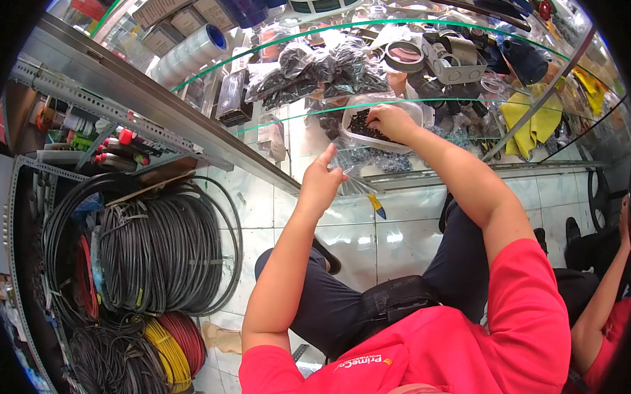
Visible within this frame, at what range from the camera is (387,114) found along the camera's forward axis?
15.52 inches

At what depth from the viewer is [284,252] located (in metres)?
0.303

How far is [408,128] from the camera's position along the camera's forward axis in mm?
368

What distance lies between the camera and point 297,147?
29.93 inches

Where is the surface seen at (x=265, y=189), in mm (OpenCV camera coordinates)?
(-221, -32, 949)

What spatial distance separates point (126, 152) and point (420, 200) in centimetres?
140.0

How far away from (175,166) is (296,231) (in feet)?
3.553

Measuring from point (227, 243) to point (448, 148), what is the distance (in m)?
0.946

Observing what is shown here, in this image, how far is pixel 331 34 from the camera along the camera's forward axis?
32.6cm

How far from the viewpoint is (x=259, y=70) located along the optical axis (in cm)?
33.6

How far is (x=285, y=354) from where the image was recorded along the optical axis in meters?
0.242

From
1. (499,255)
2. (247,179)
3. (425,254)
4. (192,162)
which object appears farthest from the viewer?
(192,162)

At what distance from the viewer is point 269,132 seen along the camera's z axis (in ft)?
1.653

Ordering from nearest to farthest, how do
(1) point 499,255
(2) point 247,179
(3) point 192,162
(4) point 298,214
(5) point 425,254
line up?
1. (1) point 499,255
2. (4) point 298,214
3. (5) point 425,254
4. (2) point 247,179
5. (3) point 192,162

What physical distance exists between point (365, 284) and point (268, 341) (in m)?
0.562

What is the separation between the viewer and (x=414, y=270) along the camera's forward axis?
718 millimetres

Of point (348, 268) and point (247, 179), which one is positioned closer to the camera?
point (348, 268)

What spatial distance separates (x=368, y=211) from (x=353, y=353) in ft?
1.839

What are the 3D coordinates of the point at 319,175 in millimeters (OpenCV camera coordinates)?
(6, -32, 329)

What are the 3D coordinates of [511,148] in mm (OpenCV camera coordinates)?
(562, -149, 419)

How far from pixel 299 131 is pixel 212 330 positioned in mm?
1039

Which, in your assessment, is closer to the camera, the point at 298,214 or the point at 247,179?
the point at 298,214
